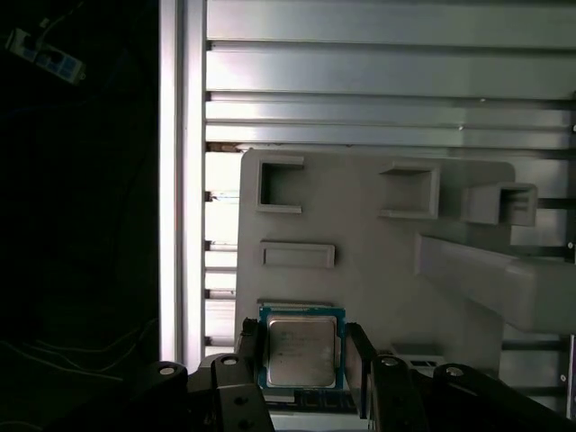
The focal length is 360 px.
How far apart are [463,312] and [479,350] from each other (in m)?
0.034

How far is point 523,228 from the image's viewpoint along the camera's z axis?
0.289m

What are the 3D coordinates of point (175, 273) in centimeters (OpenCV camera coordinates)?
(-9.1, 4.1, 29.1)

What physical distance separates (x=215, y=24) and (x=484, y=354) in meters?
0.342

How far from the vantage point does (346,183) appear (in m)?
0.280

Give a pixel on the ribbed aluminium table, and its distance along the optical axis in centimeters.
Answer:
(378,81), 28.3 centimeters

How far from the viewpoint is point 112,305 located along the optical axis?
3.755 ft

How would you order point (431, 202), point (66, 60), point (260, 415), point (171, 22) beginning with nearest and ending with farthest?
point (260, 415) < point (431, 202) < point (171, 22) < point (66, 60)

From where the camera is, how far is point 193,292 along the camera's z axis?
293 mm

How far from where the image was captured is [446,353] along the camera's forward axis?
0.942 ft

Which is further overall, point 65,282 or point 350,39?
point 65,282

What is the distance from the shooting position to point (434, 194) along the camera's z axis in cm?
24.2

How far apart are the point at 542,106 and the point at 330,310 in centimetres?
26.0

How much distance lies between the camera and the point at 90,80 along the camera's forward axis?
3.605 feet

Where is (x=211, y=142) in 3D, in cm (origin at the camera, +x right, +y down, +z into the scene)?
(-6.0, -6.5, 28.8)

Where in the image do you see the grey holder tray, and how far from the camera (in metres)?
(378, 261), 0.284 metres

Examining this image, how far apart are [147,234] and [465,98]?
1039mm

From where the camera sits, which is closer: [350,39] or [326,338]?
[326,338]

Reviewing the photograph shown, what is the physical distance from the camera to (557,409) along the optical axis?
0.298 meters

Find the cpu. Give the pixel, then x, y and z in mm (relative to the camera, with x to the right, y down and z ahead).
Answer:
[301, 346], at (7, 53, 154)
